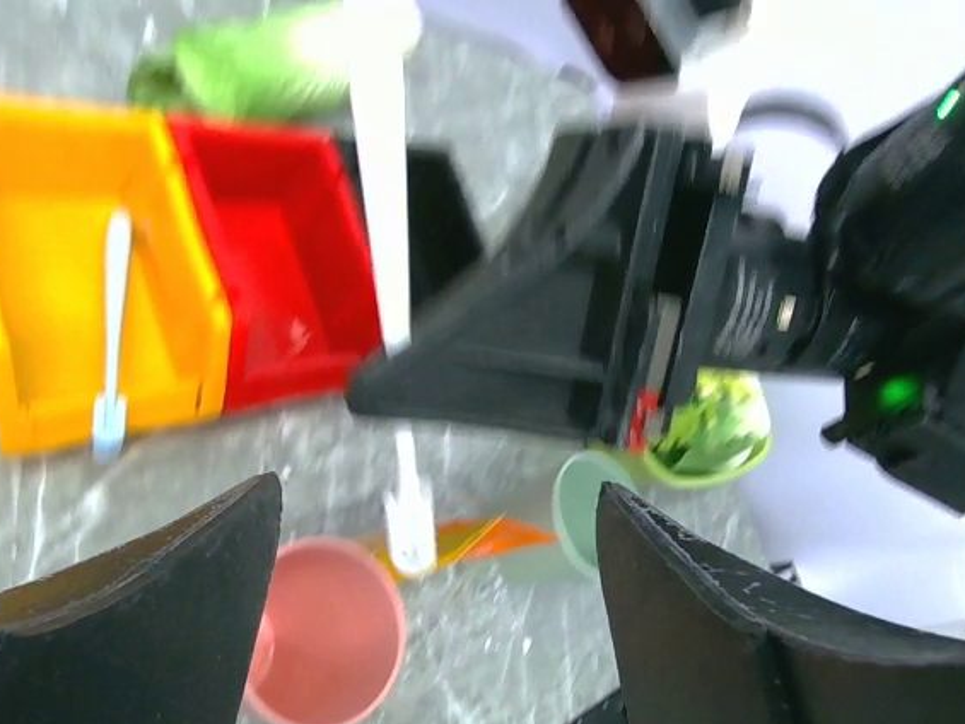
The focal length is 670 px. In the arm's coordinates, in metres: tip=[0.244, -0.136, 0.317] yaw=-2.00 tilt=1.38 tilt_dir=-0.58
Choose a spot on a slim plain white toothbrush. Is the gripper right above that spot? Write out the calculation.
Slim plain white toothbrush: at (385, 24)
Spot straight below the gripper: (113, 631)
Error right in the picture ≈ -0.031 m, ignoring height (the point only appears right of the landing spot because of the viewpoint)
Error up in the picture ≈ 0.119 m
Picture right, in the arm's axes = (cos(yaw), sin(yaw)) = (cos(-2.00), sin(-2.00)) = (-0.416, -0.909)
Picture up, in the arm's axes = (-sin(yaw), cos(yaw)) = (0.909, -0.416)
Move = error right * picture right + error up * picture up = -0.031 * (-0.416, -0.909) + 0.119 * (0.909, -0.416) = (0.121, -0.021) m
Goal = tip + move = (0.244, -0.136) + (0.121, -0.021) = (0.365, -0.157) m
Distance to move = sqrt(0.121^2 + (-0.021)^2) = 0.123 m
Lined up (within 0.02 m)? 0.123 >= 0.02, so no
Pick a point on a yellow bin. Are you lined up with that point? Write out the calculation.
Yellow bin: at (28, 175)
Spot straight below the gripper: (113, 631)
Error right in the picture ≈ -0.109 m
Error up in the picture ≈ 0.241 m
Picture right, in the arm's axes = (cos(yaw), sin(yaw)) = (cos(-2.00), sin(-2.00)) = (-0.416, -0.909)
Picture up, in the arm's axes = (-sin(yaw), cos(yaw)) = (0.909, -0.416)
Move = error right * picture right + error up * picture up = -0.109 * (-0.416, -0.909) + 0.241 * (0.909, -0.416) = (0.264, -0.001) m
Goal = tip + move = (0.244, -0.136) + (0.264, -0.001) = (0.508, -0.137) m
Distance to move = sqrt(0.264^2 + (-0.001)^2) = 0.264 m
Lined up (within 0.02 m)? 0.264 >= 0.02, so no
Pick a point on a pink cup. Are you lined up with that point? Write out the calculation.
Pink cup: at (332, 632)
Spot straight below the gripper: (113, 631)
Error right in the picture ≈ 0.097 m
Error up in the picture ≈ 0.002 m
Picture right, in the arm's axes = (cos(yaw), sin(yaw)) = (cos(-2.00), sin(-2.00)) = (-0.416, -0.909)
Picture up, in the arm's axes = (-sin(yaw), cos(yaw)) = (0.909, -0.416)
Move = error right * picture right + error up * picture up = 0.097 * (-0.416, -0.909) + 0.002 * (0.909, -0.416) = (-0.039, -0.089) m
Goal = tip + move = (0.244, -0.136) + (-0.039, -0.089) = (0.205, -0.225) m
Distance to move = sqrt((-0.039)^2 + (-0.089)^2) = 0.097 m
Lined up (within 0.02 m)? 0.097 >= 0.02, so no
